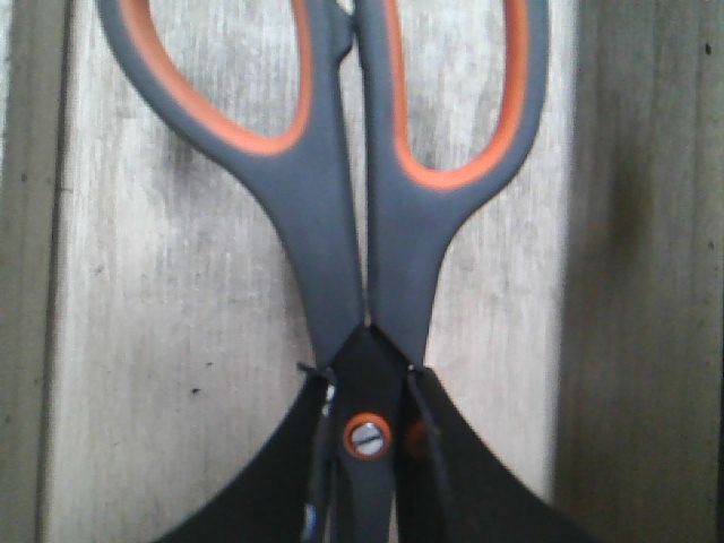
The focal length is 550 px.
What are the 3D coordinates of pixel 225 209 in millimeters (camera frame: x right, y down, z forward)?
(-39, -14, 154)

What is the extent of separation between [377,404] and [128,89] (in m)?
0.107

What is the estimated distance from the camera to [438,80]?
17.0cm

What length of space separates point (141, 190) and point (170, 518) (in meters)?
0.087

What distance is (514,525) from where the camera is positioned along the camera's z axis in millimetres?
66

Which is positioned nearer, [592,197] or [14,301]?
[14,301]

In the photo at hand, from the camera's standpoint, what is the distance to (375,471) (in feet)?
0.348

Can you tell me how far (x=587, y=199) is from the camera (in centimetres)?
18.1

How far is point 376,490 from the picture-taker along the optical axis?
0.354 feet

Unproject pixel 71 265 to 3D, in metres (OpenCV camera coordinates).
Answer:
(-0.076, 0.001, 0.144)

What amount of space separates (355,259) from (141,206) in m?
0.077

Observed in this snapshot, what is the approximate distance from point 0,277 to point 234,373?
61 millimetres

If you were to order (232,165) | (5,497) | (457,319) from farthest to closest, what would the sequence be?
(457,319), (5,497), (232,165)

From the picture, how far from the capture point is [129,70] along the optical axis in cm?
8.7

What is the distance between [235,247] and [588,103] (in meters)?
0.121

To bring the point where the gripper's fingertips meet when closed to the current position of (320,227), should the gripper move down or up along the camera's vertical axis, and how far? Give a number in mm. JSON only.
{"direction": "up", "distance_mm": 37}

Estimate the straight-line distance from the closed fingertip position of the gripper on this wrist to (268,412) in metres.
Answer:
0.048

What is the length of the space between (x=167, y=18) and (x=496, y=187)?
0.107m

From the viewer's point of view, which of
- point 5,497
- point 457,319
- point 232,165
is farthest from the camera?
point 457,319

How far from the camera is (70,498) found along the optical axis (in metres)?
0.142

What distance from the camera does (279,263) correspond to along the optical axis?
0.515 ft

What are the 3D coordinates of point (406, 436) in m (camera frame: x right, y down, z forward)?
(0.007, 0.030, 0.094)

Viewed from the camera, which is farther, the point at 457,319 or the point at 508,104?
the point at 457,319

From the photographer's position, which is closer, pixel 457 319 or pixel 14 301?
pixel 14 301

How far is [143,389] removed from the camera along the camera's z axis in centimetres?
14.7

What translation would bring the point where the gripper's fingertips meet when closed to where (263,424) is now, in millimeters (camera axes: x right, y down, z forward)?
(-29, 14, 37)

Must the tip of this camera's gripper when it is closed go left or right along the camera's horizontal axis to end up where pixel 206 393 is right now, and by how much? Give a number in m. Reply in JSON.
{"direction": "left", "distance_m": 0.044}
